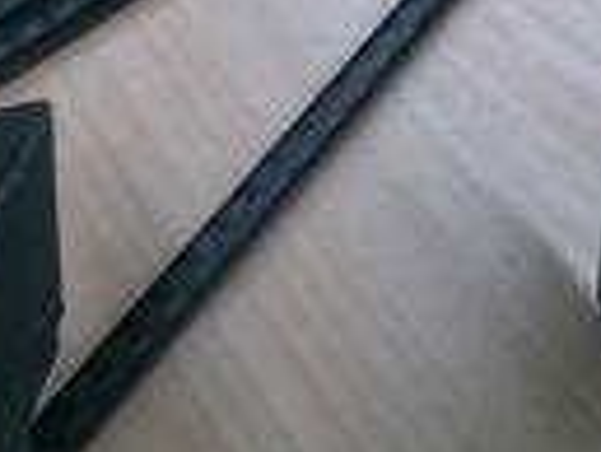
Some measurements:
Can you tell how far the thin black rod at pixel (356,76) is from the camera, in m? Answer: The camera is 0.121 m from the thin black rod at pixel (356,76).
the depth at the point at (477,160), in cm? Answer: Roughly 11.8 cm.
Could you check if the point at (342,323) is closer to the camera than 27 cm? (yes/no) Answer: yes
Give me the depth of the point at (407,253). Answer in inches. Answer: I'd estimate 4.5 in.
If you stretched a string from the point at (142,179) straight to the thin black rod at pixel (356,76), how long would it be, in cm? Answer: Around 2.8 cm.
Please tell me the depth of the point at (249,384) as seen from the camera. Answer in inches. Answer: Somewhere near 4.3 in.
